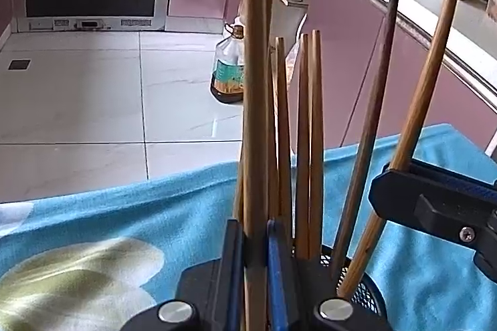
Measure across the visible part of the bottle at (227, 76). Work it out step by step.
Real span ≈ 30.0 cm
Opposite edges: (227, 36), (227, 103)
Span in the image = 103 − 36 = 67 px
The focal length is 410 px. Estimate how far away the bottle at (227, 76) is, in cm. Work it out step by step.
Distance from the camera = focal length × real span / span in the image = 410 × 30.0 / 67 = 183.6 cm
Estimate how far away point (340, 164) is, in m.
0.420
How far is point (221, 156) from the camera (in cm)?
154.4
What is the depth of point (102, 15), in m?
2.192
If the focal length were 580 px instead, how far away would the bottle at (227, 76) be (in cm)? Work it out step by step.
Distance from the camera = focal length × real span / span in the image = 580 × 30.0 / 67 = 259.7 cm
